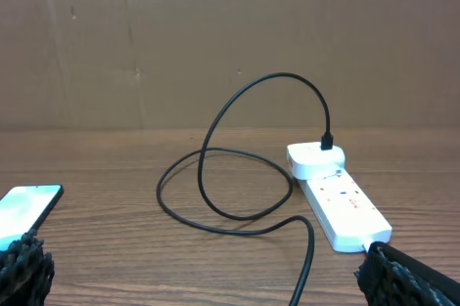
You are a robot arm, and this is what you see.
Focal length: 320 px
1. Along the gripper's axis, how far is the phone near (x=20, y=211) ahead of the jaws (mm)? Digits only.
254
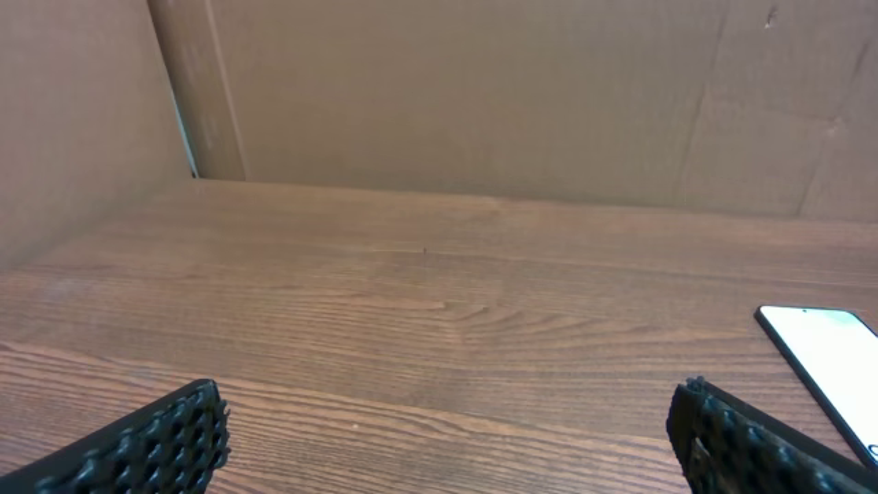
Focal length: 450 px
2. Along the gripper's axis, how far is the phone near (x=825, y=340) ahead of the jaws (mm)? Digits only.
202
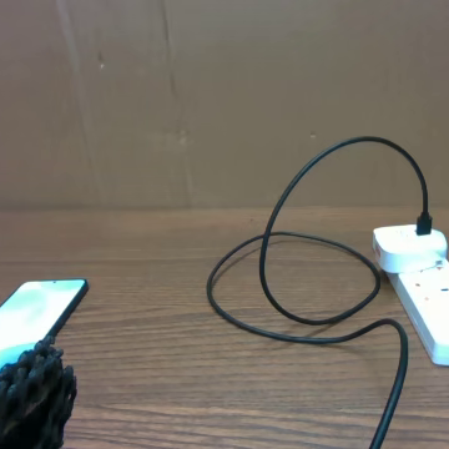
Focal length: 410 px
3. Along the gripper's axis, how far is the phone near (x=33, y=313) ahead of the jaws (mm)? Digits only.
253
